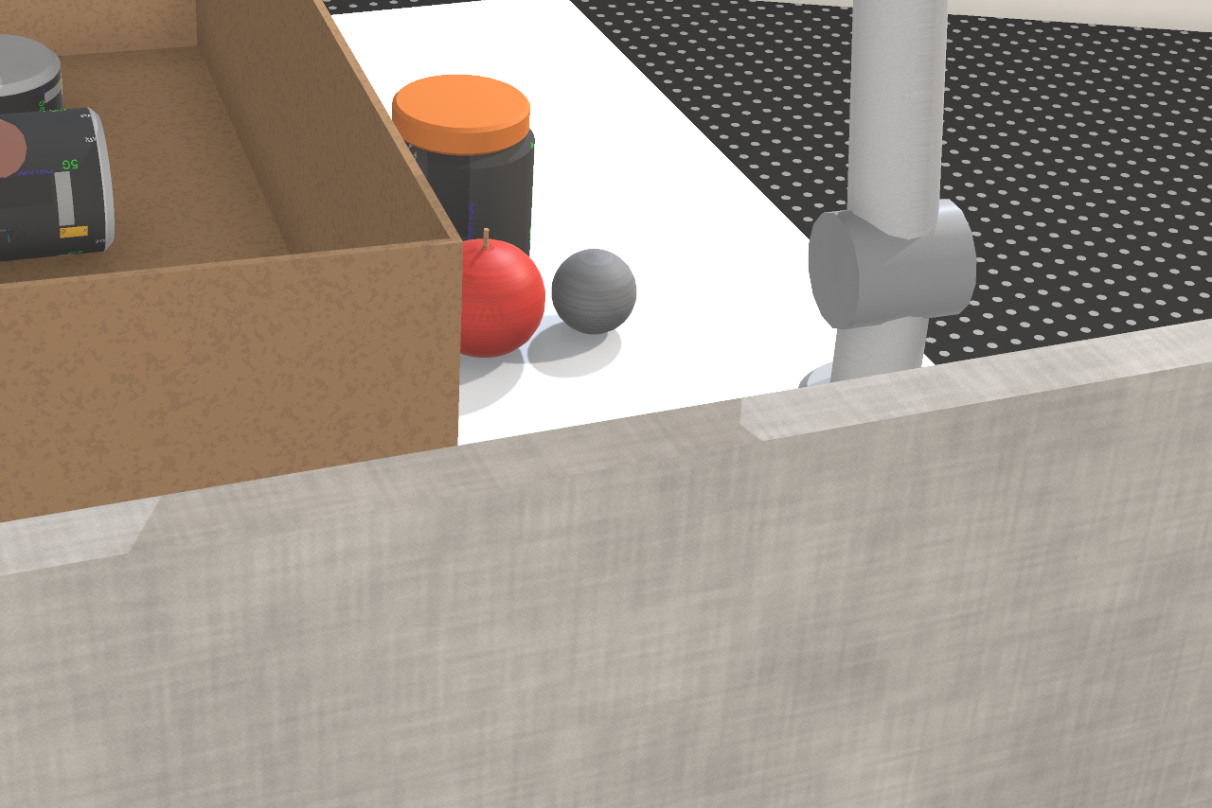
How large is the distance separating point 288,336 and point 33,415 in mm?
97

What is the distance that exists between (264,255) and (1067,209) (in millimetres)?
2346

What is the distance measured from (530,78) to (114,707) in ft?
3.041

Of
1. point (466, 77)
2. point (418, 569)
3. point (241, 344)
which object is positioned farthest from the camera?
point (466, 77)

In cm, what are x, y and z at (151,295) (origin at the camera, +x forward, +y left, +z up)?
(81.1, 16.4, 3.9)

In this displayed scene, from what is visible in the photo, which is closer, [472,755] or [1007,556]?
[472,755]

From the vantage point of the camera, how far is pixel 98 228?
1.131m

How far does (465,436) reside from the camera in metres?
1.041

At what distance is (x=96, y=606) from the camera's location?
0.498m

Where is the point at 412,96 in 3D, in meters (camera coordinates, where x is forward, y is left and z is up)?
(1.129, 0.097, 0.155)

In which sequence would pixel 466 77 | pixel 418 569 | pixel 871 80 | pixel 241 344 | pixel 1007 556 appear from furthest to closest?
1. pixel 466 77
2. pixel 871 80
3. pixel 241 344
4. pixel 1007 556
5. pixel 418 569

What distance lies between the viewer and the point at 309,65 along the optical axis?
41.92 inches

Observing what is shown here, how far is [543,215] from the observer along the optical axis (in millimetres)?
1238

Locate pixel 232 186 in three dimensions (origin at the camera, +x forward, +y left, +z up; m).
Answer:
(1.239, 0.206, 0.120)

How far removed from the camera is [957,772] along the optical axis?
641mm

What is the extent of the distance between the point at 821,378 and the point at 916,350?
0.176 ft

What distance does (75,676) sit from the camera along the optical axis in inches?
19.90

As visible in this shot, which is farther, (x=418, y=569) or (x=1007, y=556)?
(x=1007, y=556)

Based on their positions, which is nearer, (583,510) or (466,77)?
(583,510)

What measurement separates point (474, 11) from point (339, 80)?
498mm

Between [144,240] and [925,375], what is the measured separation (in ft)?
2.255

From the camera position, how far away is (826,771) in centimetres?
61.9

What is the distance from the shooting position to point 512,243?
114.3 cm
